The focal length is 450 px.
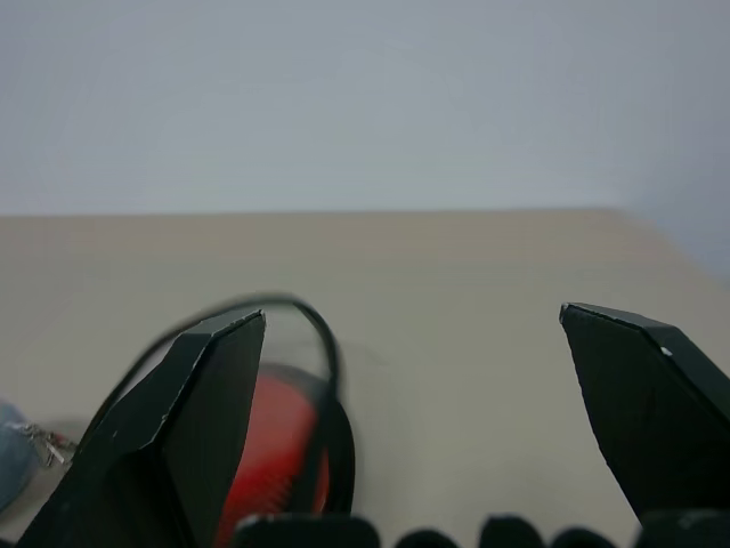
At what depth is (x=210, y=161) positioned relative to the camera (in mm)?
607

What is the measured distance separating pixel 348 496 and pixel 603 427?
18.1cm

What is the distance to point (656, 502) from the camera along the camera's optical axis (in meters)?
0.070

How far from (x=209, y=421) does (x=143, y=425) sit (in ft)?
0.042

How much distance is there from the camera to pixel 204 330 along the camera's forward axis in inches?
3.08

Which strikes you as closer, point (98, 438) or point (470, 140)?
point (98, 438)

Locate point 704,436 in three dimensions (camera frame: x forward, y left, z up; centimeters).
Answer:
(6.1, -4.8, -2.3)

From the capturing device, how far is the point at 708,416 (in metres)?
0.061

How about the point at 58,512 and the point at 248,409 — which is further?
the point at 248,409

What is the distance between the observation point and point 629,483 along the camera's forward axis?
76mm

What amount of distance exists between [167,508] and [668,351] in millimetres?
77

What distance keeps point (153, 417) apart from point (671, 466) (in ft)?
0.248

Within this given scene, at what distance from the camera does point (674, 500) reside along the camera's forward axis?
6.7cm

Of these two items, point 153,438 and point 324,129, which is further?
point 324,129

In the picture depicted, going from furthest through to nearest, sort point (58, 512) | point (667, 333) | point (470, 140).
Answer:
point (470, 140), point (667, 333), point (58, 512)

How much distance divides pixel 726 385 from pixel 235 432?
0.078m

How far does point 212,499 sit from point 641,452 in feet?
0.229

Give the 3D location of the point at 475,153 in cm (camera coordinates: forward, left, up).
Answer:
(57.0, -14.7, 15.2)

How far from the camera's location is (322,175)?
0.599 meters

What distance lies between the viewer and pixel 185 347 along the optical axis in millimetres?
72

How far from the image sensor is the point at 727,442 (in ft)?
0.192

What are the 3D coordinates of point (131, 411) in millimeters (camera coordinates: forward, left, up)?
(60, 31, -19)

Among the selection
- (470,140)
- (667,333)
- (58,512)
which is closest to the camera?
(58,512)
